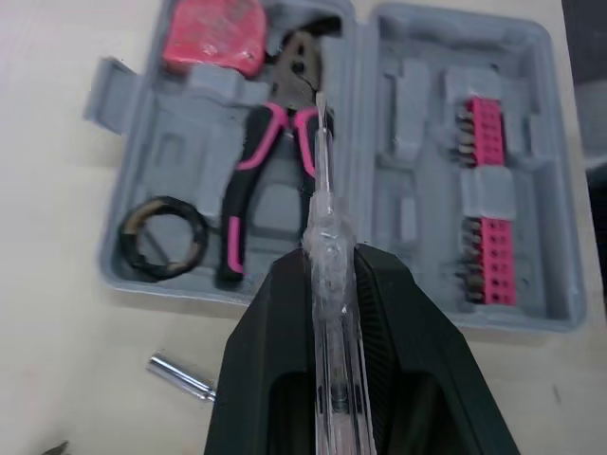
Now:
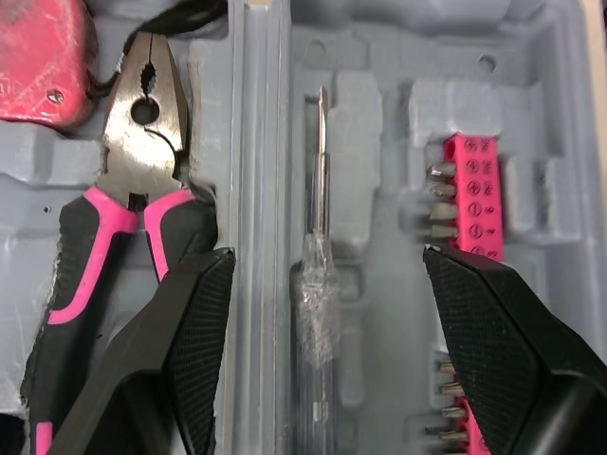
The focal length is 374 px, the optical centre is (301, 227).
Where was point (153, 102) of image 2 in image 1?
[302, 64]
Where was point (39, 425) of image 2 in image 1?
[231, 217]
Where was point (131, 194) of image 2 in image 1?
[288, 108]
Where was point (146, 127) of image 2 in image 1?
[298, 75]
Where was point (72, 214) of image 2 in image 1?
[257, 113]
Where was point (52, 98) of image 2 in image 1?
[248, 57]
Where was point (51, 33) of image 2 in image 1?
[252, 26]
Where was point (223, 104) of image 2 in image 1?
[341, 68]
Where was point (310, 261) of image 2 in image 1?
[389, 149]
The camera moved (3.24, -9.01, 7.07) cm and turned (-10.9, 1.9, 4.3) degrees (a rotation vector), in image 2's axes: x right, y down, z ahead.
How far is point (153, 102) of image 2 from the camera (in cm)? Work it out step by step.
Same point in image 1: (302, 64)
Lens distortion: small
Corrected for the turn = (302, 64) rotated by (10.9, -1.9, -4.3) degrees = (273, -29)
Parallax in y = -29 - 102 = -131 px
Pixels from centre = -29 - 227 = -256 px
Depth = (focal length × move down - pixels from centre × move ahead) / parallax = (374 × (-9.01) - (-256) × 7.07) / (-131) = (-3369.74 - (-1809.92)) / (-131) = -1559.82 / (-131) = 11.9 cm
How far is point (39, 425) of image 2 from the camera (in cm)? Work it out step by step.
Same point in image 1: (231, 217)
Lens distortion: small
Corrected for the turn = (231, 217) rotated by (10.9, -1.9, -4.3) degrees = (213, 150)
Parallax in y = 150 - 425 = -275 px
Pixels from centre = 150 - 227 = -77 px
Depth = (focal length × move down - pixels from centre × move ahead) / parallax = (374 × (-9.01) - (-77) × 7.07) / (-275) = (-3369.74 - (-544.39)) / (-275) = -2825.35 / (-275) = 10.3 cm
